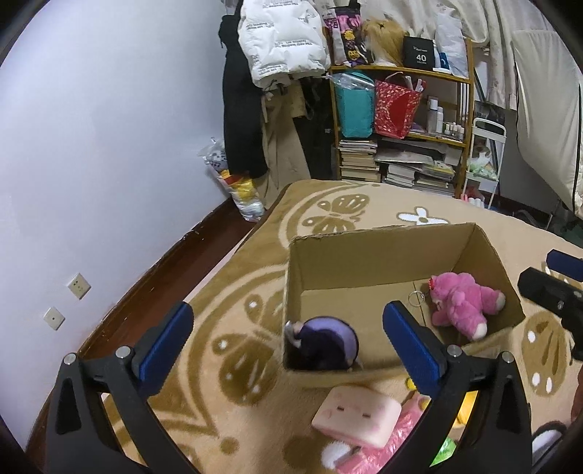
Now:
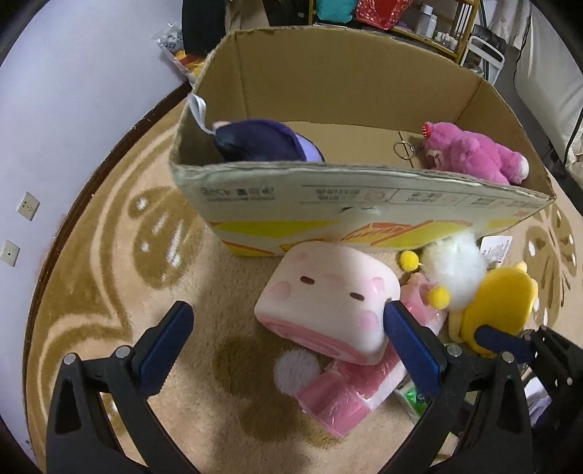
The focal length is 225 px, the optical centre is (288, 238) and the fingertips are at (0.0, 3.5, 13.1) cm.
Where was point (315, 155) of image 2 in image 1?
[352, 345]
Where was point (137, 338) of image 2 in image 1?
[222, 434]
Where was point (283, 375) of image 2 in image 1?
[327, 455]
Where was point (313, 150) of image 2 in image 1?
[350, 338]
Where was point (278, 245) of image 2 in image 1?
[328, 386]
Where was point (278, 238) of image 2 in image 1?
[329, 384]
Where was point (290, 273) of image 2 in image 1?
[332, 404]
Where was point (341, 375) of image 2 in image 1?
[365, 455]
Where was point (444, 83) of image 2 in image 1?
[444, 242]
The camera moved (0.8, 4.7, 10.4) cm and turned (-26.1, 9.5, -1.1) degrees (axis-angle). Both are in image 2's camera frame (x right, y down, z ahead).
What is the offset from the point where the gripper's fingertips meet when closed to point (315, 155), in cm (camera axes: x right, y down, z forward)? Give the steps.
Same point in image 1: (352, 345)
Lens distortion: too large to triangulate
Estimated depth ≈ 12.2 cm
Right of the camera ≈ 1.5 cm
Down from the camera ≈ -4.7 cm
Offset = (right, down, depth) − fingertips = (1.5, -4.7, 12.2) − (0.0, 3.5, 13.1) = (1.5, -8.2, -0.9) cm
Is that point where the fingertips would close? no
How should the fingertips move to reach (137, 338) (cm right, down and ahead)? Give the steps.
Same point in image 1: (222, 434)
Lens distortion: too large to triangulate
Estimated depth ≈ 13.9 cm
Right of the camera ≈ -12.3 cm
Down from the camera ≈ 8.2 cm
Offset = (right, down, depth) − fingertips = (-12.3, 8.2, 13.9) − (0.0, 3.5, 13.1) = (-12.3, 4.7, 0.8) cm
Is that point where the fingertips would close? no
